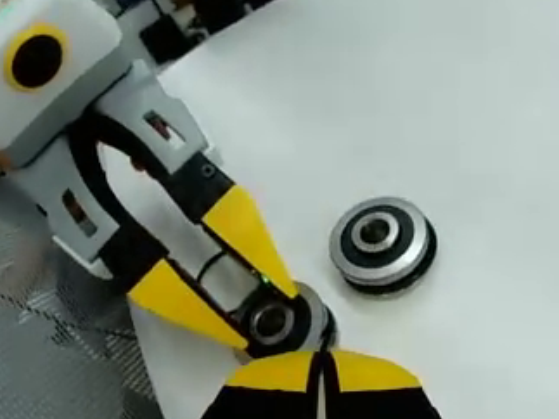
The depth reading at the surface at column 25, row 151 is 13.0 cm.
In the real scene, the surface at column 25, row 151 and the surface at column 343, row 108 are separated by 19.7 cm, point to point.
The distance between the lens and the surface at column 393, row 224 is 14.1 cm.
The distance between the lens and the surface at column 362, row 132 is 21.7 cm.
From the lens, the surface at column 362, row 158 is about 20.3 cm away.
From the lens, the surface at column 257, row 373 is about 9.1 cm away.
